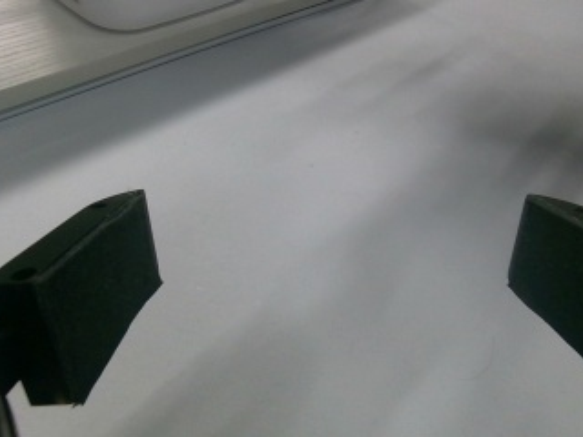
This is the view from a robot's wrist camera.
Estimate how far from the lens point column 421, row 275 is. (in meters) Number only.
0.161
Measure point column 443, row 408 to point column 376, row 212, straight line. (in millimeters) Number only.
84
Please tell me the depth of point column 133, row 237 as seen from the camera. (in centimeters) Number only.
8.7
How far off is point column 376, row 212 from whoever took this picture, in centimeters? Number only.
18.0
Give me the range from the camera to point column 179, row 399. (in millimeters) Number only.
123
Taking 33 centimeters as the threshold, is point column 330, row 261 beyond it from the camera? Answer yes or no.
No
